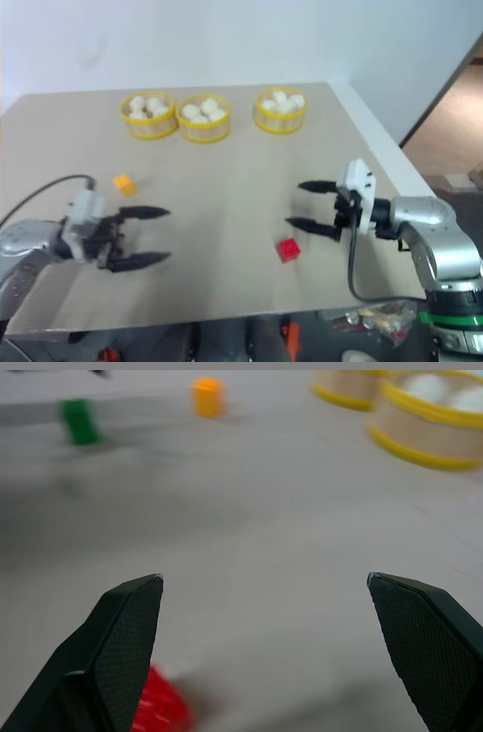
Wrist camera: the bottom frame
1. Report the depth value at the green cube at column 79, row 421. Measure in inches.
12.5 in
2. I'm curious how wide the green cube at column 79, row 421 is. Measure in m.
0.029 m
